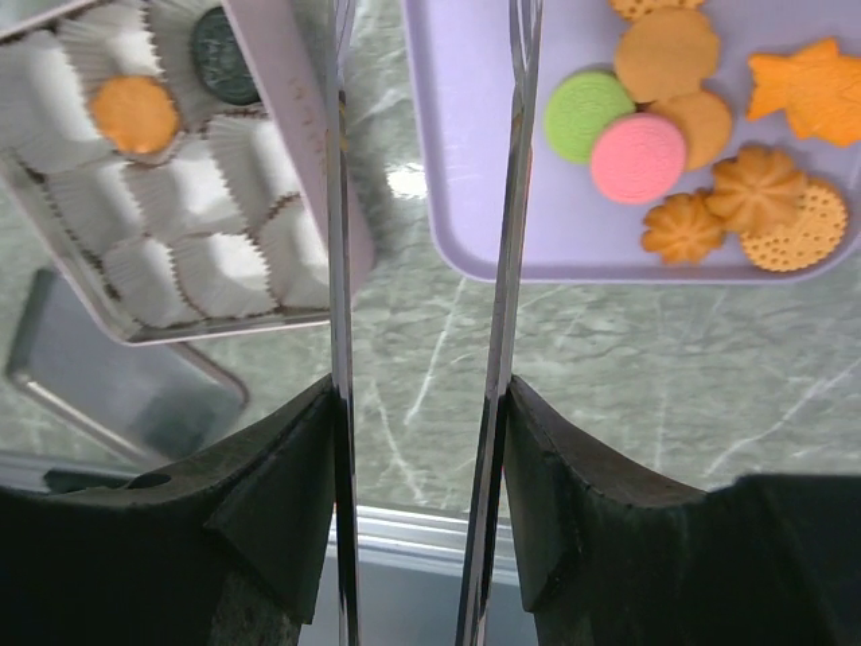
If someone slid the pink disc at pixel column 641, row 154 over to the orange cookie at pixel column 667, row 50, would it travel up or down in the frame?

up

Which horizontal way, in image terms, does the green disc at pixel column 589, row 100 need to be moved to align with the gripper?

left

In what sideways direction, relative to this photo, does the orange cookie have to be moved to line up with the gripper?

left

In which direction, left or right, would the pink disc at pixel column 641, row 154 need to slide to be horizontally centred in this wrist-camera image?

left

